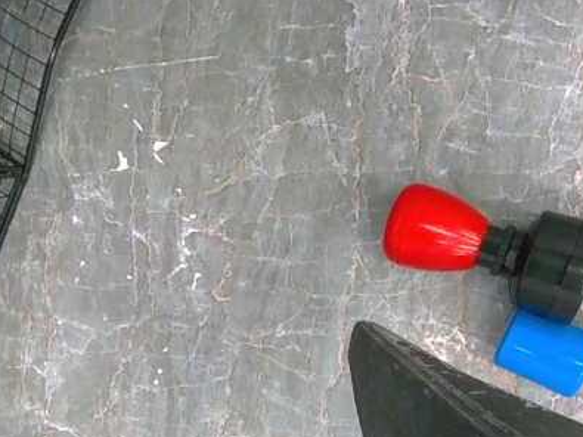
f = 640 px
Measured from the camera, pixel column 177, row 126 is 13.2in away.
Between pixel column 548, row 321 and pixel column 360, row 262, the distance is 3.2in.
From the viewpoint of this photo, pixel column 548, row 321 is 10.6in away.
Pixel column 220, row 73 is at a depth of 12.8in.
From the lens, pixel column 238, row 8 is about 12.7in away.
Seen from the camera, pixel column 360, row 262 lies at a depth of 12.2in.
